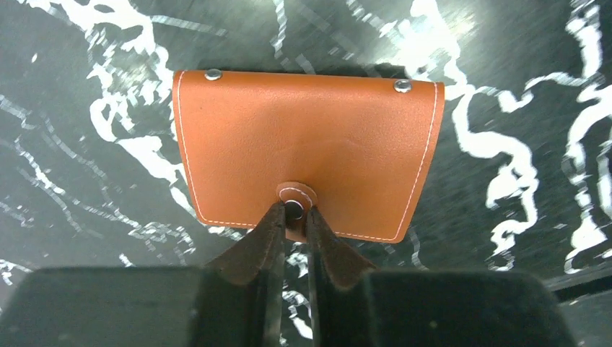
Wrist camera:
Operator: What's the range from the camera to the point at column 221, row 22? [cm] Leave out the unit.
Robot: 12.5
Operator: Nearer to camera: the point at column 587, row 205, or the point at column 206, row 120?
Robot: point at column 206, row 120
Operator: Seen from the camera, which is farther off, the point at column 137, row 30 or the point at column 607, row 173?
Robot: point at column 607, row 173
